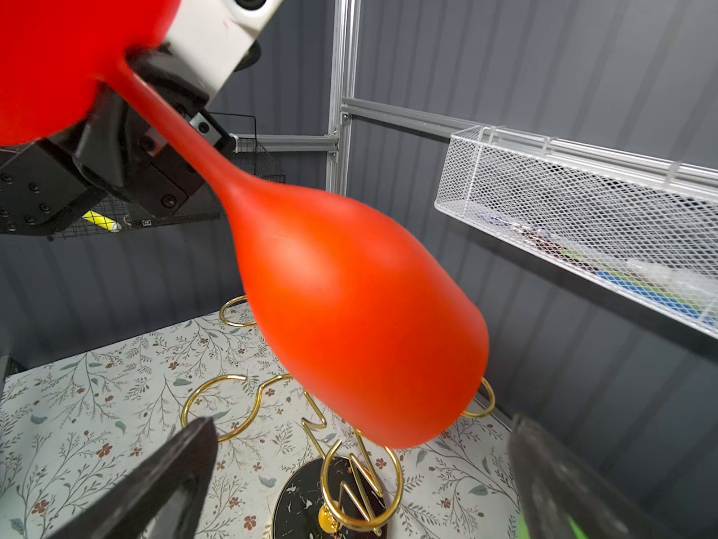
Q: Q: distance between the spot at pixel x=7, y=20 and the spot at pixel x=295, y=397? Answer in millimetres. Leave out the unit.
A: 593
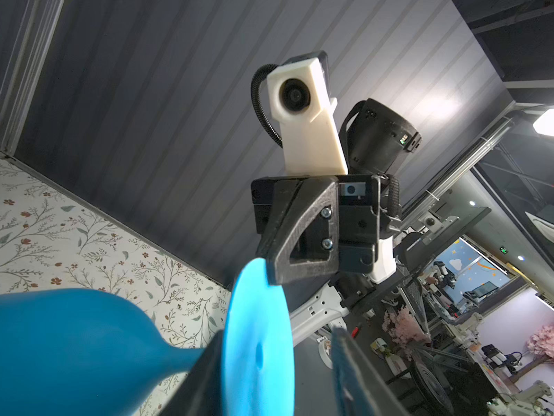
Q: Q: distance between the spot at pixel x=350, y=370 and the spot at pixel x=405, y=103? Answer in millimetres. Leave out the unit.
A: 697
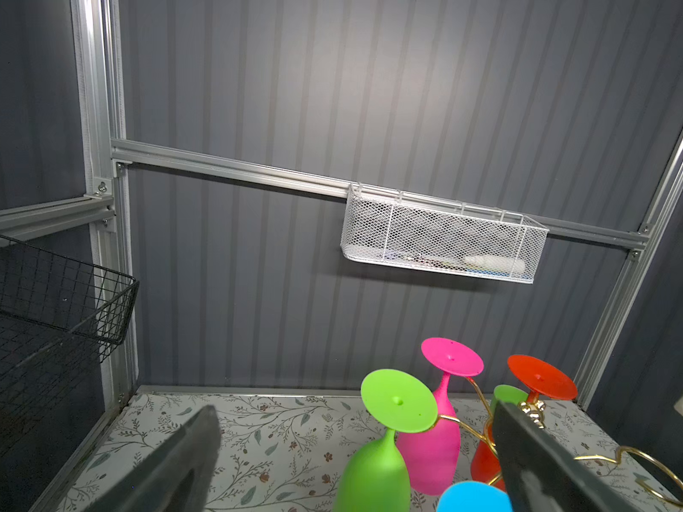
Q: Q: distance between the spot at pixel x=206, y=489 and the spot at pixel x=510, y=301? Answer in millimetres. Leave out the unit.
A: 795
